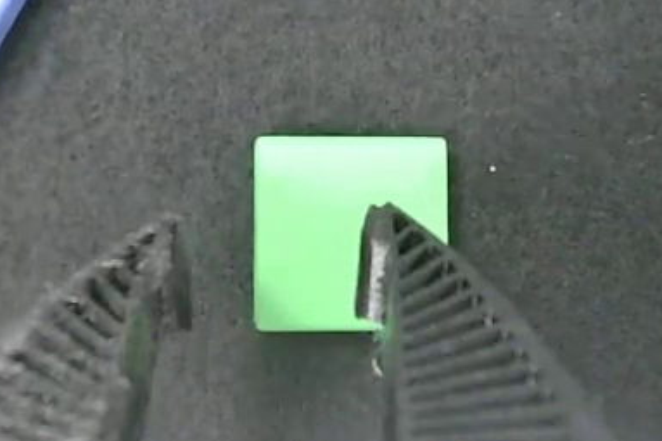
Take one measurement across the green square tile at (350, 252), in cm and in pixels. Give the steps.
Actual size ≈ 3.6 cm
Opposite edges: (350, 135), (350, 331)
Size in pixels = 331 - 135 = 196 px
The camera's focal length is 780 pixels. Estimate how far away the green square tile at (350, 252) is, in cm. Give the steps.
Depth = focal length × actual size / size in pixels = 780 × 3.6 / 196 = 14.3 cm
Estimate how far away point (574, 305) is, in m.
0.15
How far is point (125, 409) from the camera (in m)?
0.09
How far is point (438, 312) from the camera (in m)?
0.10
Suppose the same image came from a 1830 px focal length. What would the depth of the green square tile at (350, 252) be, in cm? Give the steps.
Depth = focal length × actual size / size in pixels = 1830 × 3.6 / 196 = 33.6 cm
